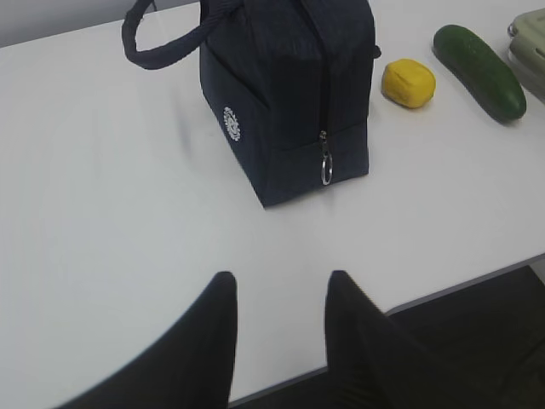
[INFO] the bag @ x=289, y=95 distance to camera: 0.352 m
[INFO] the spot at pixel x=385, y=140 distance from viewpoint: 0.499 m
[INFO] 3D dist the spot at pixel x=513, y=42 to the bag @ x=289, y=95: 0.361 m
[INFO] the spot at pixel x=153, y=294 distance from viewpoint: 0.406 m
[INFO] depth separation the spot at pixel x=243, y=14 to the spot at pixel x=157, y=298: 0.058 m
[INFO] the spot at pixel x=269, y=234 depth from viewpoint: 0.435 m
